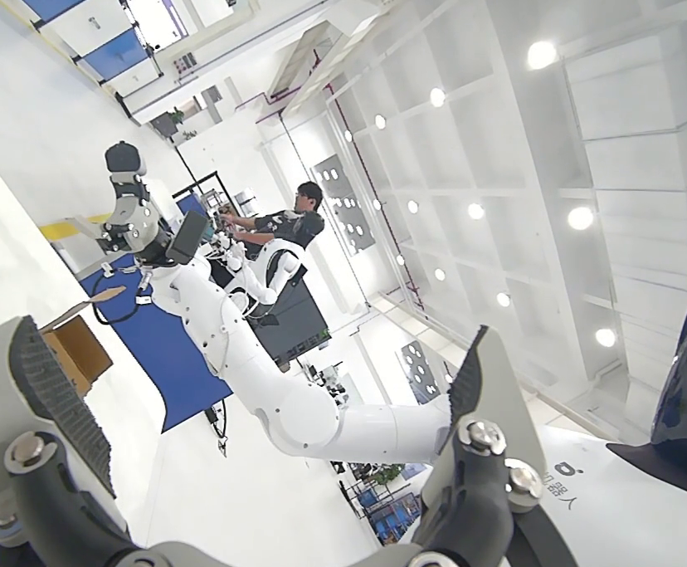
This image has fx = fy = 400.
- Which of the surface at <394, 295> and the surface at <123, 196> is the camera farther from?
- The surface at <394, 295>, it's more distant.
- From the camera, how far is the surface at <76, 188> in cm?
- Roughly 288 centimetres.
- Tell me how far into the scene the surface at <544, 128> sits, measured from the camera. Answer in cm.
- I'd estimate 413 centimetres.
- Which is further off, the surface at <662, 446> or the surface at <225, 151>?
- The surface at <225, 151>.
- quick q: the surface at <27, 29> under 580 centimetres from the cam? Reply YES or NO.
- YES
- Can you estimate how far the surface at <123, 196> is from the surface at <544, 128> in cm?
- I get 443 centimetres.
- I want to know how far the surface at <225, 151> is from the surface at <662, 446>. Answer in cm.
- roughly 639 centimetres
